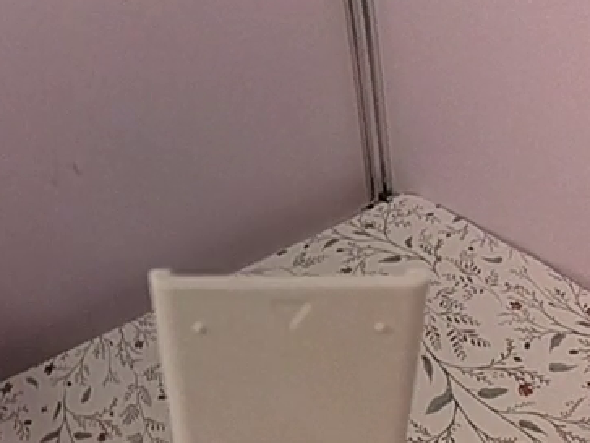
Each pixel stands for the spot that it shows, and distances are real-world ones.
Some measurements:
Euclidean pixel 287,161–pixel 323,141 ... 6.7 centimetres
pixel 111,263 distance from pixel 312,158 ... 33.2 centimetres
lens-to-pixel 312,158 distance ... 82.9 centimetres
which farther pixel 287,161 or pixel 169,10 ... pixel 287,161
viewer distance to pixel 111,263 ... 70.4 centimetres
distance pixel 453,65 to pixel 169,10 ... 36.1 centimetres
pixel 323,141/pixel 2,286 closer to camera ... pixel 2,286
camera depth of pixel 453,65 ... 67.5 centimetres
